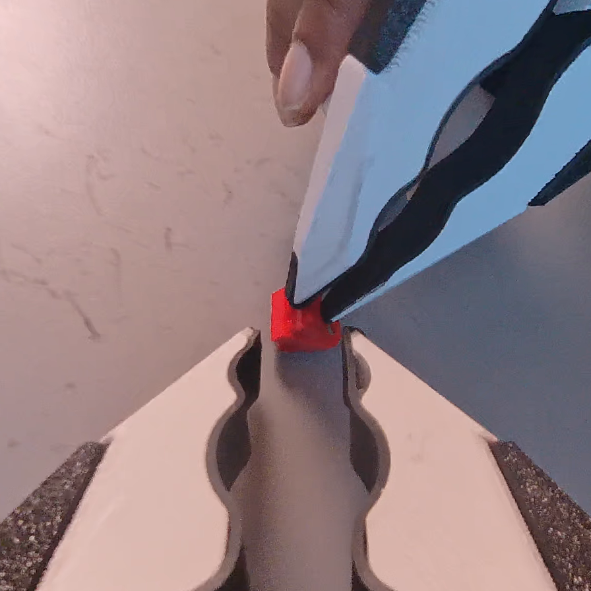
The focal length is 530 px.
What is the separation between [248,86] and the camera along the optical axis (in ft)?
0.70

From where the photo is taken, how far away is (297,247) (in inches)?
5.94

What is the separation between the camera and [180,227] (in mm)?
176

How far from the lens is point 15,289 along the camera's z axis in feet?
0.48

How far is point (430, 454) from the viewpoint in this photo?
0.292 ft

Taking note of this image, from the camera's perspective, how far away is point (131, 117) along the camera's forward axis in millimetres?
187

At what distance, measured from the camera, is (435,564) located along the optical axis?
6.7cm

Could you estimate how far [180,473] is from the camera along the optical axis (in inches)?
3.35
